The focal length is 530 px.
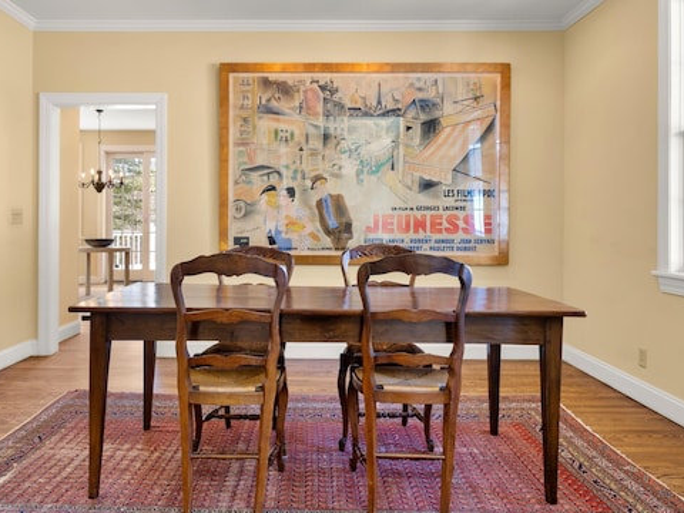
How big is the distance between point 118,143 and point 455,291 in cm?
854

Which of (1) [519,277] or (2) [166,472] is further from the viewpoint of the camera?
(1) [519,277]

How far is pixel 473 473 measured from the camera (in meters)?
2.38

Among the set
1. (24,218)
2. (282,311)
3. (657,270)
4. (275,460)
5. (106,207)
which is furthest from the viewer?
(106,207)

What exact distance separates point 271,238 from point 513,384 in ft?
7.18

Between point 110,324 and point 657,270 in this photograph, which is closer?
point 110,324

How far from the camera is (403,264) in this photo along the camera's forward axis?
1.99m

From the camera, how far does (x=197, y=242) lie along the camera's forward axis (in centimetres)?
438

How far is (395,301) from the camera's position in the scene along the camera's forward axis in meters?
2.32

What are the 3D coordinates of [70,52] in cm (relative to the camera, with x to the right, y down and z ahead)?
(-229, -172, 434)

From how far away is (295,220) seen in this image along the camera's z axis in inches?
173

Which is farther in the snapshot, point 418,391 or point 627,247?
point 627,247

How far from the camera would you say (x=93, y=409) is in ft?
6.78

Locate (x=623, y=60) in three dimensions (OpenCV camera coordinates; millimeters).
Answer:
(1895, -1322, 3608)

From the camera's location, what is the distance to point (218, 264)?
1.94 metres

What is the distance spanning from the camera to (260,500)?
75.9 inches

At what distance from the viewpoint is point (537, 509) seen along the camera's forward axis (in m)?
2.08

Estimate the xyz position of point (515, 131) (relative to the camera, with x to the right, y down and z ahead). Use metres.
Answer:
(1.45, -1.05, 4.46)

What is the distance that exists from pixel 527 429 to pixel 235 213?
273 centimetres

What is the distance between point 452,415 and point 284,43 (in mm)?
3505

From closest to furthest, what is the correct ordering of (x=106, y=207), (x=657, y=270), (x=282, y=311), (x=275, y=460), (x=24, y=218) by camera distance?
(x=282, y=311) < (x=275, y=460) < (x=657, y=270) < (x=24, y=218) < (x=106, y=207)

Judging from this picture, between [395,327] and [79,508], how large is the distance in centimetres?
142

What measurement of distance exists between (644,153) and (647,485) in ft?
6.74
